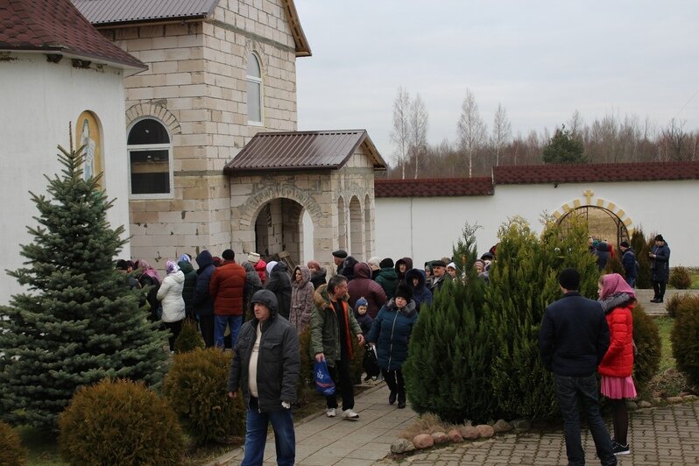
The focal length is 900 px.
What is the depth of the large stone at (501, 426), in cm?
903.9
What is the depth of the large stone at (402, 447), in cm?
864.8
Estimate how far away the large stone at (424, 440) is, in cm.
871.9
